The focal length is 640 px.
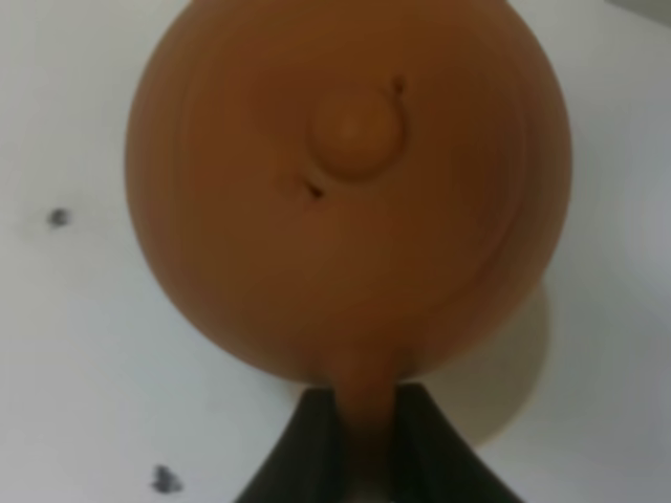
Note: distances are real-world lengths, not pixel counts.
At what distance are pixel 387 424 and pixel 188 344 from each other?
15.5cm

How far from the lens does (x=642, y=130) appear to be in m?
0.302

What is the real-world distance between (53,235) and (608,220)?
9.13 inches

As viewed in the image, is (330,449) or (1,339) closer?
(330,449)

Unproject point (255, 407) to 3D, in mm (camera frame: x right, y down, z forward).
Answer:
(-31, 58, 243)

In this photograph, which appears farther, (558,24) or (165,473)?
(558,24)

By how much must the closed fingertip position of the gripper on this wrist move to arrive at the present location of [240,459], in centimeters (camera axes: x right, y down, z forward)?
(-3.8, 4.6, 11.7)

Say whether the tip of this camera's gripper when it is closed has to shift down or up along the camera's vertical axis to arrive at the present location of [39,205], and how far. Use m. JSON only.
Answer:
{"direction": "up", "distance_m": 0.048}

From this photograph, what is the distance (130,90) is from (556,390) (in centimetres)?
21.5

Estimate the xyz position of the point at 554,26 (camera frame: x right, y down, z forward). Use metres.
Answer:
(0.104, -0.109, 0.311)

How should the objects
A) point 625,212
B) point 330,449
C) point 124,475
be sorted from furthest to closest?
point 625,212
point 124,475
point 330,449

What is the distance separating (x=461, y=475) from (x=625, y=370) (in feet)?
0.691

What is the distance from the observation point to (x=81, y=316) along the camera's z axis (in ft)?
0.791

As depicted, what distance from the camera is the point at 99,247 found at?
9.75 inches

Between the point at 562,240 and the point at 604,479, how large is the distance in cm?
9.9

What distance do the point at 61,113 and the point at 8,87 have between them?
24 mm

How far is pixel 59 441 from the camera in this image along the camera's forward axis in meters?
0.231

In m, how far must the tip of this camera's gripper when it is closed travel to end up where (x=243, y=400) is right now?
0.131

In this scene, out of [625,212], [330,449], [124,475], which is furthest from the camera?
[625,212]

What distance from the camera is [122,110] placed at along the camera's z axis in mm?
268

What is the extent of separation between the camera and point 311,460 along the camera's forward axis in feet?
0.293

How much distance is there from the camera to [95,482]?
0.751 ft

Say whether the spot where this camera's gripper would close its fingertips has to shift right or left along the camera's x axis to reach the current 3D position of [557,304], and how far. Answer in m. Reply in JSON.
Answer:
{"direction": "right", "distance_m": 0.090}

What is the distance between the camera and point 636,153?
11.72 inches

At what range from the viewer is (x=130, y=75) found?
273mm

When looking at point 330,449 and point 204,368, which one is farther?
point 204,368

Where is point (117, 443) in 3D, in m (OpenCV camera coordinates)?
(-0.079, 0.069, 0.233)
